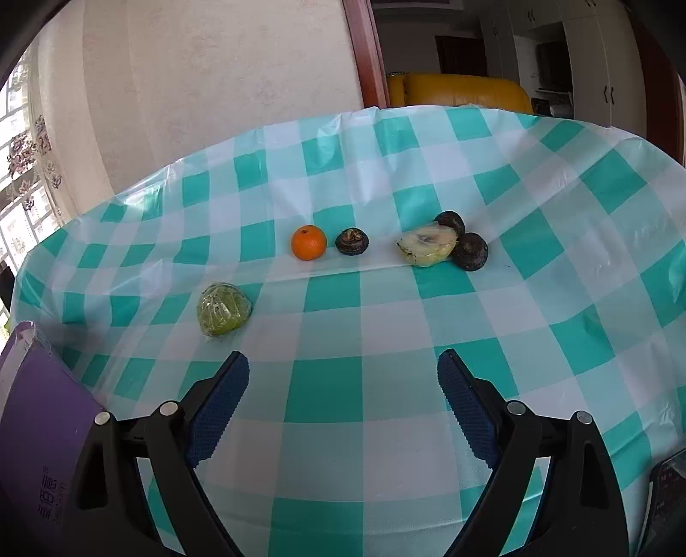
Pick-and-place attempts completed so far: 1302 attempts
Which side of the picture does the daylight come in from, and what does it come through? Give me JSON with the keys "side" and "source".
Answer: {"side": "left", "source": "window"}
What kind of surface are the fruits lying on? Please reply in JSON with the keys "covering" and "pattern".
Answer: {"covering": "tablecloth", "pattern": "checked"}
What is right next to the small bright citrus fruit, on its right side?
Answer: A dark, round, wrinkled fruit sits just to the right of it.
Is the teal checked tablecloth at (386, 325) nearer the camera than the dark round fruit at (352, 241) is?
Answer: Yes
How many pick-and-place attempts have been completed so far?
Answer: 1302 attempts
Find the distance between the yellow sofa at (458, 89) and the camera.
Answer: 944 millimeters
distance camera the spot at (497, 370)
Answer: 168 millimeters
